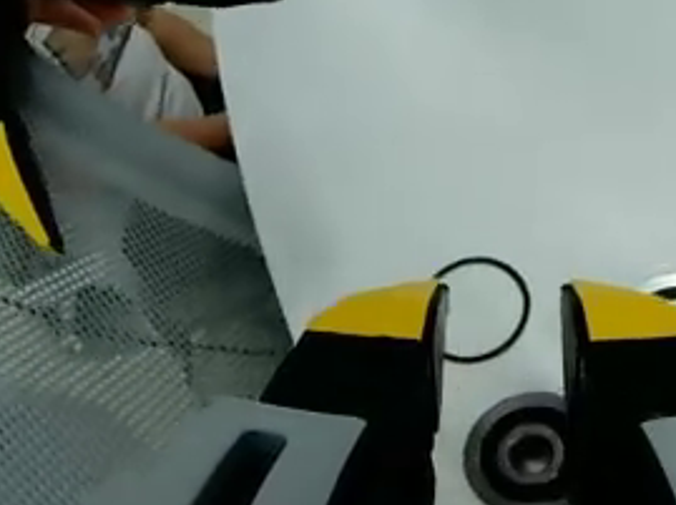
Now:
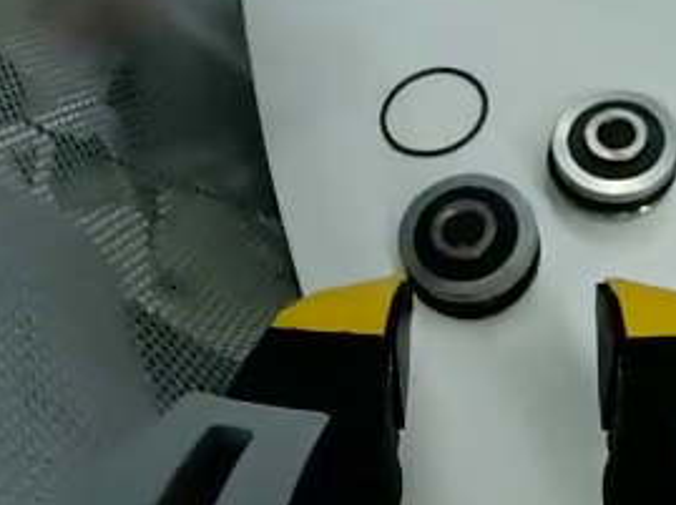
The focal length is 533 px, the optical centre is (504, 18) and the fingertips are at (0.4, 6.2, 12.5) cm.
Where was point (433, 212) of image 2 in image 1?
[496, 437]
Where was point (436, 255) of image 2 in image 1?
[504, 480]
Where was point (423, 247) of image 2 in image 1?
[491, 471]
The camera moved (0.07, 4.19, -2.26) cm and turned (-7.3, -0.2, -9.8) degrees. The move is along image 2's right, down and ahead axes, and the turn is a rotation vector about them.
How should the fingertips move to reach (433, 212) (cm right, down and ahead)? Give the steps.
Match in image 1: (496, 437)
Lens distortion: too large to triangulate
Estimated depth ≈ 15.5 cm
Right of the camera ≈ -2.2 cm
Down from the camera ≈ 6.0 cm
From the fingertips = (right, down, depth) - fingertips = (-2.2, 6.0, 15.5) - (0.4, 6.2, 12.5) = (-2.6, -0.2, 3.0) cm
Between the fingers? no
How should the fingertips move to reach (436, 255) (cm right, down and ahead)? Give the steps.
Match in image 1: (504, 480)
Lens distortion: too large to triangulate
Estimated depth ≈ 14.4 cm
Right of the camera ≈ -2.0 cm
Down from the camera ≈ 6.9 cm
From the fingertips = (right, down, depth) - fingertips = (-2.0, 6.9, 14.4) - (0.4, 6.2, 12.5) = (-2.4, 0.7, 1.9) cm
Between the fingers? no
